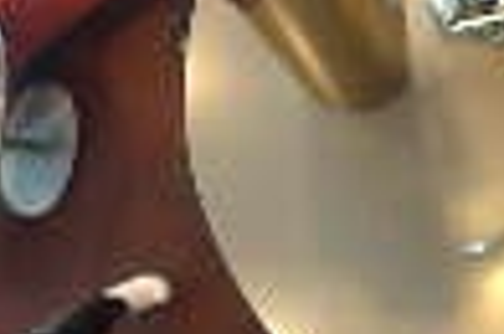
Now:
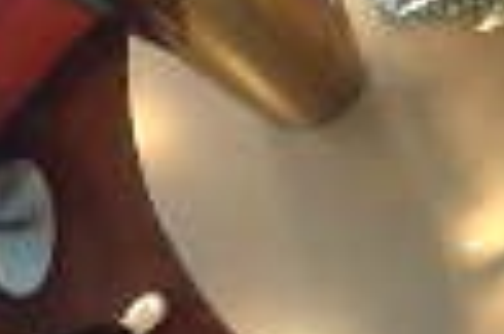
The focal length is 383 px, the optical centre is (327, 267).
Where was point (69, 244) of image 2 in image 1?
[84, 171]
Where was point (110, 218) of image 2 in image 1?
[132, 158]
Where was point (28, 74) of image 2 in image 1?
[80, 2]
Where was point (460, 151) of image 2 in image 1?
[480, 163]
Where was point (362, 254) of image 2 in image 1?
[372, 236]
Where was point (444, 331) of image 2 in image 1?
[431, 321]
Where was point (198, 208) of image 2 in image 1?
[231, 163]
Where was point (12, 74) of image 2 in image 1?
out of view
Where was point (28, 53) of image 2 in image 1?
out of view
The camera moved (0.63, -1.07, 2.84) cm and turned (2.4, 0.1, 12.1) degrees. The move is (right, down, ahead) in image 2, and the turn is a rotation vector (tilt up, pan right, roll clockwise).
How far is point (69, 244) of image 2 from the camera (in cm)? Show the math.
Match in image 1: (84, 171)
Lens distortion: too large to triangulate
Depth ≈ 135.5 cm
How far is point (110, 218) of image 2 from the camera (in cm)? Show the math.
Match in image 1: (132, 158)
Lens distortion: too large to triangulate
Depth ≈ 130.1 cm
